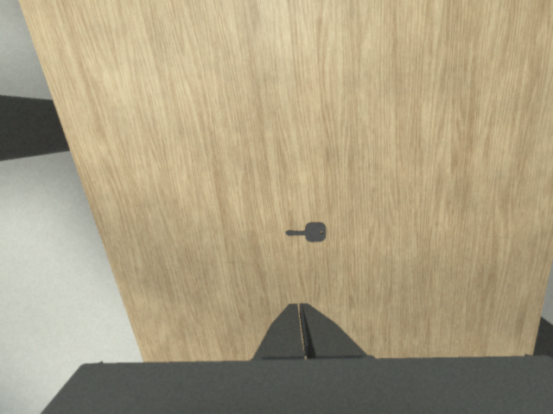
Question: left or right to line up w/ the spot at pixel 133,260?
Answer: Left

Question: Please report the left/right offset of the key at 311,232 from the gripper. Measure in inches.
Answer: Right by 1.2 in

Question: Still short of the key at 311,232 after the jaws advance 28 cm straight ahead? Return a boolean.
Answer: False

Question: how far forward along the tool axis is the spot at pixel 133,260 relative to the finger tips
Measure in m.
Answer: Approximately 0.190 m

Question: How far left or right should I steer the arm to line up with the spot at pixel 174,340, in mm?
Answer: Left by 152 mm

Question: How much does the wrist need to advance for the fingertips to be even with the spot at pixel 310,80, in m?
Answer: Approximately 0.178 m

